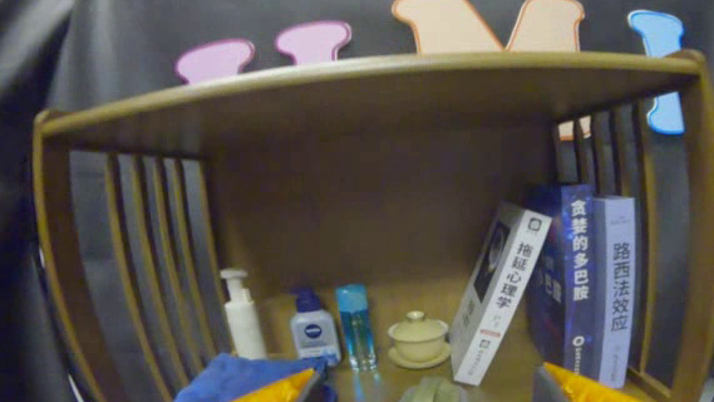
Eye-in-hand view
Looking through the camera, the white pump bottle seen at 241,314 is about 21 inches away.
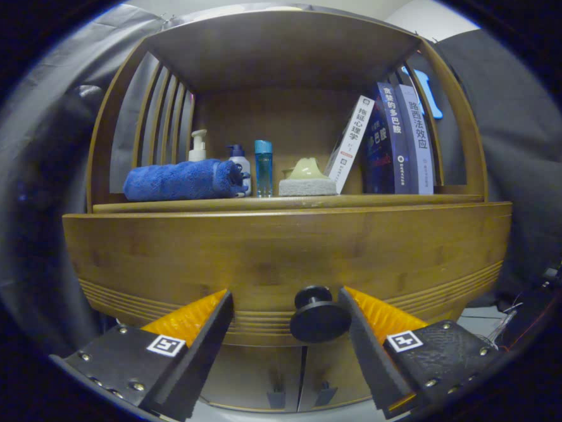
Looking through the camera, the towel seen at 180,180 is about 9 inches away.
